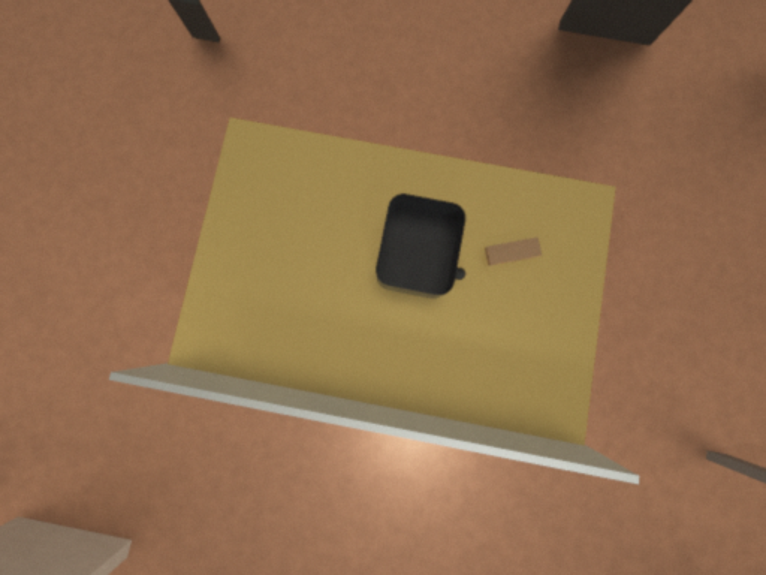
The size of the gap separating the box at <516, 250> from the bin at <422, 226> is 10 centimeters.
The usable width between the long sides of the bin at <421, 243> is 24 centimeters.
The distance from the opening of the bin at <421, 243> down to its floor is 12 centimeters.
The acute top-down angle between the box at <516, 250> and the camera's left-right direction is 10°.
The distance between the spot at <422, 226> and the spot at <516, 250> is 32 centimeters.
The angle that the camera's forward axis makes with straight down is 6°.
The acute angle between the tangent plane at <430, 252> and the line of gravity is 90°.
